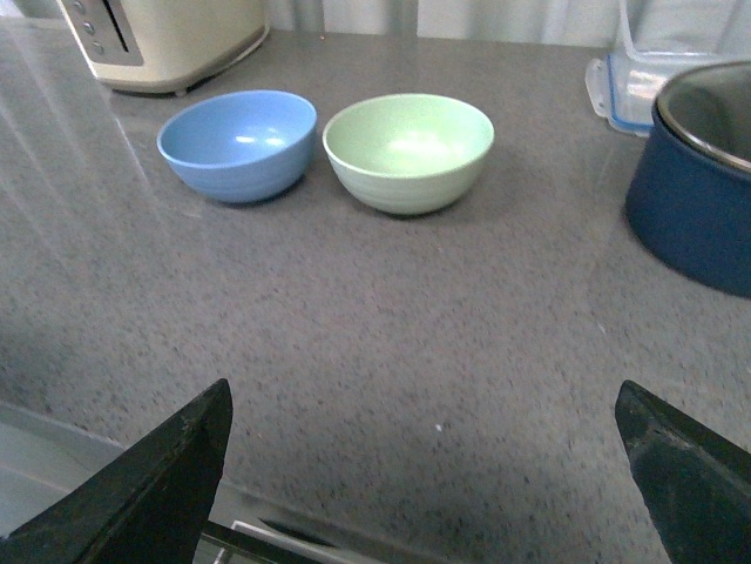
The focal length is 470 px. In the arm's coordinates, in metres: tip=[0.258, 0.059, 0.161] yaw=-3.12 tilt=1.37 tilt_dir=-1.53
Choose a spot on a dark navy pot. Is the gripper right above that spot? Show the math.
Dark navy pot: pixel (689, 194)
Where the gripper would land: below the image
Offset right in the image ≈ 0.179 m
Offset up in the image ≈ 0.192 m
Image right, in the arm's axes = (cos(yaw), sin(yaw)) = (cos(-3.12), sin(-3.12)) = (-1.000, -0.022)
Image up, in the arm's axes = (-sin(yaw), cos(yaw)) = (0.022, -1.000)
Move = offset right × image right + offset up × image up = 0.179 × (-1.000, -0.022) + 0.192 × (0.022, -1.000) = (-0.175, -0.196) m
New position = tip + move = (0.258, 0.059) + (-0.175, -0.196) = (0.083, -0.137) m
Length of the move = √((-0.175)² + (-0.196)²) = 0.263 m
Lined up (within 0.02 m)? 0.263 ≥ 0.02, so no
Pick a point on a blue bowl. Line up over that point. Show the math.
Blue bowl: pixel (238, 147)
Where the gripper would land: below the image
Offset right in the image ≈ -0.149 m
Offset up in the image ≈ 0.361 m
Image right, in the arm's axes = (cos(yaw), sin(yaw)) = (cos(-3.12), sin(-3.12)) = (-1.000, -0.022)
Image up, in the arm's axes = (-sin(yaw), cos(yaw)) = (0.022, -1.000)
Move = offset right × image right + offset up × image up = -0.149 × (-1.000, -0.022) + 0.361 × (0.022, -1.000) = (0.157, -0.358) m
New position = tip + move = (0.258, 0.059) + (0.157, -0.358) = (0.415, -0.299) m
Length of the move = √(0.157² + (-0.358)²) = 0.391 m
Lined up before moving (within 0.02 m)? 0.391 ≥ 0.02, so no
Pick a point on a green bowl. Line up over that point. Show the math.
Green bowl: pixel (405, 153)
Where the gripper would land: below the image
Offset right in the image ≈ 0.008 m
Offset up in the image ≈ 0.342 m
Image right, in the arm's axes = (cos(yaw), sin(yaw)) = (cos(-3.12), sin(-3.12)) = (-1.000, -0.022)
Image up, in the arm's axes = (-sin(yaw), cos(yaw)) = (0.022, -1.000)
Move = offset right × image right + offset up × image up = 0.008 × (-1.000, -0.022) + 0.342 × (0.022, -1.000) = (0.000, -0.342) m
New position = tip + move = (0.258, 0.059) + (0.000, -0.342) = (0.258, -0.283) m
Length of the move = √(0.000² + (-0.342)²) = 0.342 m
Lined up before moving (within 0.02 m)? 0.342 ≥ 0.02, so no
